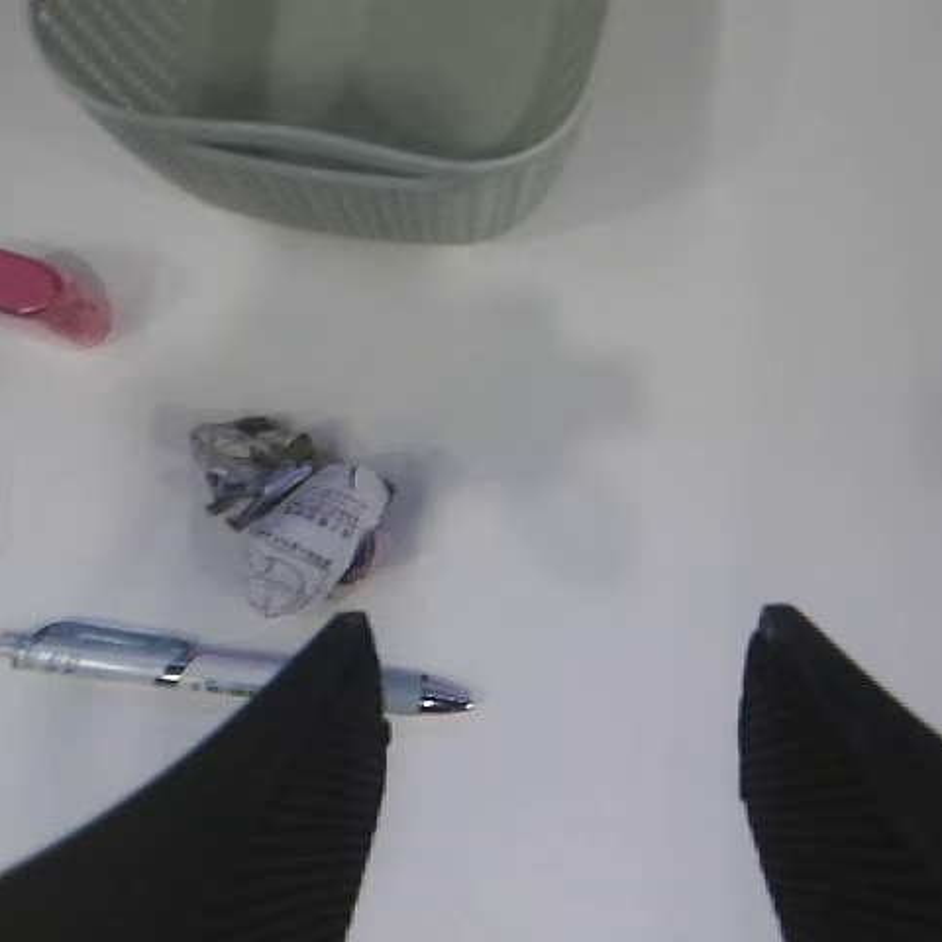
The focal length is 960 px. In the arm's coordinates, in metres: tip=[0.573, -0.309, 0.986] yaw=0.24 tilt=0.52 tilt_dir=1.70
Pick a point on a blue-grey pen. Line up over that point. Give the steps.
Blue-grey pen: at (77, 646)
Going straight down, the gripper lands at: (507, 567)
Gap right in the image ≈ -0.131 m
Gap up in the image ≈ -0.022 m
Image right, in the arm's axes = (cos(yaw), sin(yaw)) = (cos(0.24), sin(0.24)) = (0.971, 0.238)
Image up, in the arm's axes = (-sin(yaw), cos(yaw)) = (-0.238, 0.971)
Move = gap right * image right + gap up * image up = -0.131 * (0.971, 0.238) + (-0.022) * (-0.238, 0.971) = (-0.122, -0.053) m
Goal = tip + move = (0.573, -0.309) + (-0.122, -0.053) = (0.451, -0.362) m
Distance to move = sqrt((-0.122)^2 + (-0.053)^2) = 0.133 m
Lined up before the move (within 0.02 m)? 0.133 >= 0.02, so no
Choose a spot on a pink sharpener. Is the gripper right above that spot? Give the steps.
Pink sharpener: at (20, 285)
Going straight down, the gripper lands at: (507, 567)
Gap right in the image ≈ -0.145 m
Gap up in the image ≈ 0.086 m
Image right, in the arm's axes = (cos(yaw), sin(yaw)) = (cos(0.24), sin(0.24)) = (0.971, 0.238)
Image up, in the arm's axes = (-sin(yaw), cos(yaw)) = (-0.238, 0.971)
Move = gap right * image right + gap up * image up = -0.145 * (0.971, 0.238) + 0.086 * (-0.238, 0.971) = (-0.161, 0.049) m
Goal = tip + move = (0.573, -0.309) + (-0.161, 0.049) = (0.412, -0.260) m
Distance to move = sqrt((-0.161)^2 + 0.049^2) = 0.168 m
Lined up (within 0.02 m)? 0.168 >= 0.02, so no
